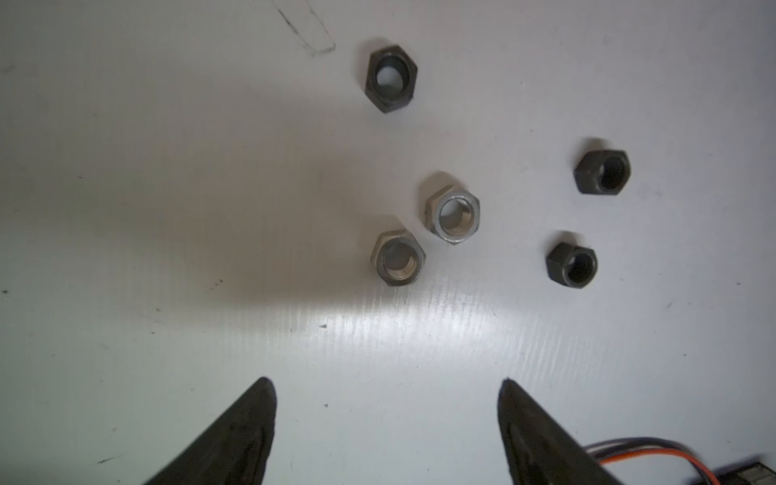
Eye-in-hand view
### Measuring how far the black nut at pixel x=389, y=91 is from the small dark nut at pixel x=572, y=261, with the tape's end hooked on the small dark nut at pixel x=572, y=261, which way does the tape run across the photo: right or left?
Left.

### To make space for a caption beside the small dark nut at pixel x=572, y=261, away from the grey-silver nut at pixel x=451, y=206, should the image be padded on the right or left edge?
Right.

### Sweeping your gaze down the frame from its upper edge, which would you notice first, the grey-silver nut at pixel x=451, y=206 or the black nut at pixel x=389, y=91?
The black nut.

